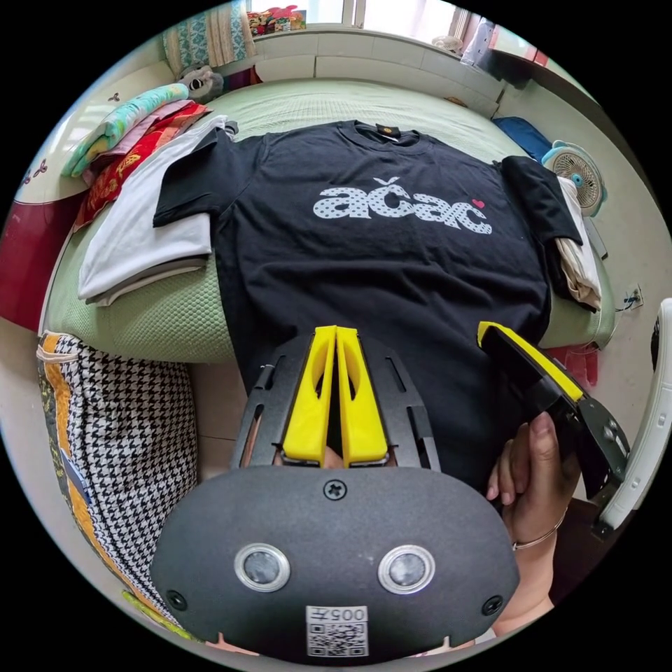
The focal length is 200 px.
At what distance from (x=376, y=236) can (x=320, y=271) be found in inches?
3.17

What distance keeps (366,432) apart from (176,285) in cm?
27.4

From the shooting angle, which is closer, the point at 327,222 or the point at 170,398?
the point at 327,222

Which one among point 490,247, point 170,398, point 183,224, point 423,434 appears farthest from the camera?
point 170,398

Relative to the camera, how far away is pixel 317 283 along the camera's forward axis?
0.19 metres

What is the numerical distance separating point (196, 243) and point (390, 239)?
23.0cm

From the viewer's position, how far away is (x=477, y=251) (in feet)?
0.69

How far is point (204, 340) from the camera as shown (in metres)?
0.21

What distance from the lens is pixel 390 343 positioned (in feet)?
0.60

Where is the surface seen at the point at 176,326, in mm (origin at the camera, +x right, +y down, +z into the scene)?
(-209, -18, 199)

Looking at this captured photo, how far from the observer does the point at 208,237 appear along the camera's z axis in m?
0.18

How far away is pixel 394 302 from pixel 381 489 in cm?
17.2

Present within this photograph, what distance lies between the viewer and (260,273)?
19.4 centimetres

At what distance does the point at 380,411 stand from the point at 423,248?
20.7 centimetres

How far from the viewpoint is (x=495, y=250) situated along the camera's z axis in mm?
213

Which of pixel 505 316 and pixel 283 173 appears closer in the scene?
pixel 505 316

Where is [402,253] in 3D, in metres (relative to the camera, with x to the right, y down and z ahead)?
(0.071, -0.100, 0.203)

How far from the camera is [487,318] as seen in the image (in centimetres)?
19.1

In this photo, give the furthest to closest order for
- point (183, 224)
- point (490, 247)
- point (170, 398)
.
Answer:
point (170, 398), point (490, 247), point (183, 224)

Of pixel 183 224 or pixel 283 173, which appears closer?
pixel 183 224

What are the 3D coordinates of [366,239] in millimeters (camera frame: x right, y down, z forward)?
(31, -117, 206)

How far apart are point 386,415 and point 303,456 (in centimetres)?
3.5

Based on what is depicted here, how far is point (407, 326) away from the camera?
0.19 metres
